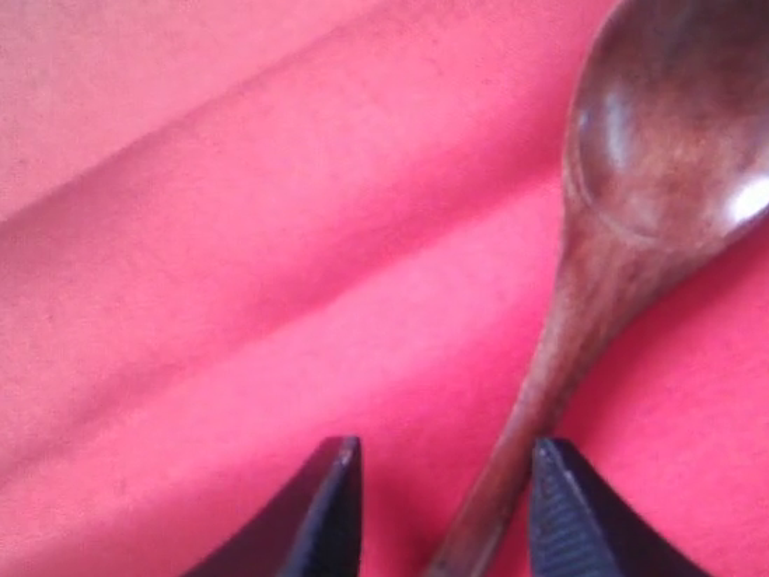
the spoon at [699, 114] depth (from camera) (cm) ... 11
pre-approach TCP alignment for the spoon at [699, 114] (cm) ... 4 right / 6 up
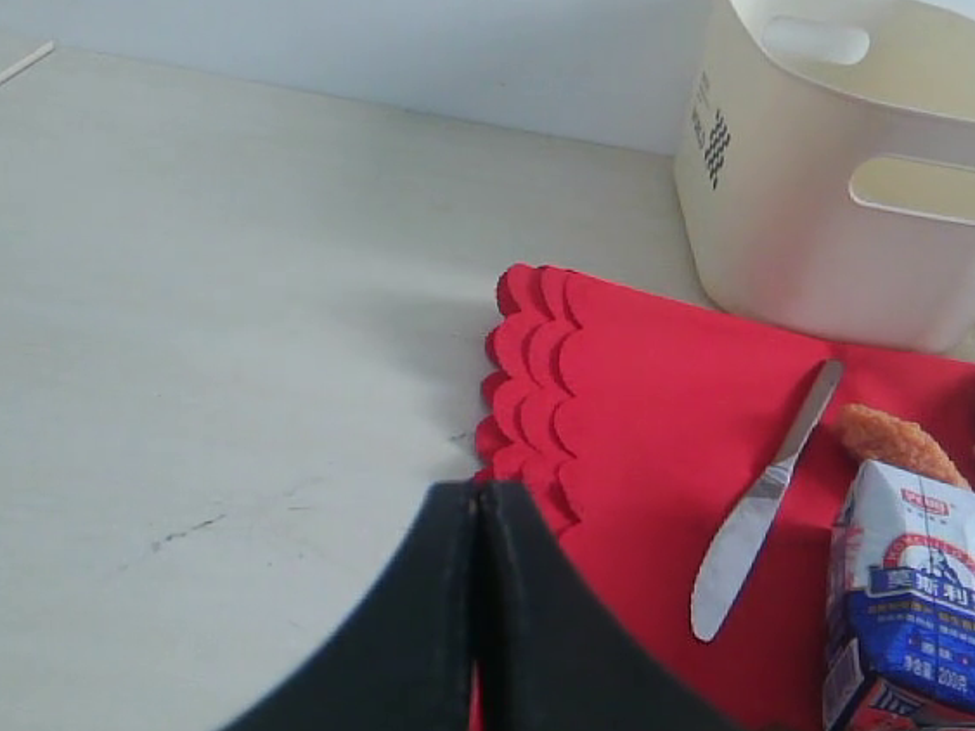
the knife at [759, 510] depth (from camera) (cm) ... 36
